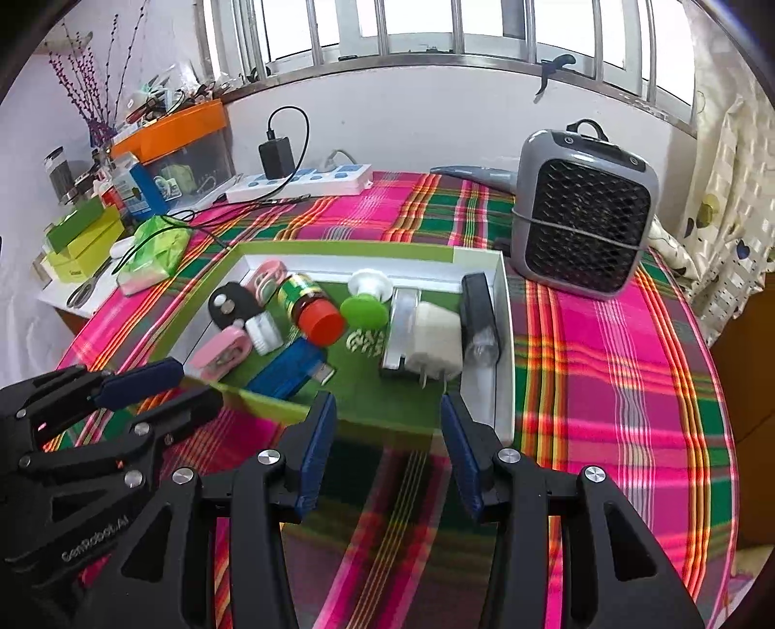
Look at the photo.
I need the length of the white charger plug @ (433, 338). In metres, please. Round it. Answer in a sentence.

The estimate for the length of the white charger plug @ (433, 338) is 0.05 metres.

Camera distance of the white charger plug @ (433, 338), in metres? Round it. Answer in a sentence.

The z-distance from the camera to the white charger plug @ (433, 338) is 0.17 metres.

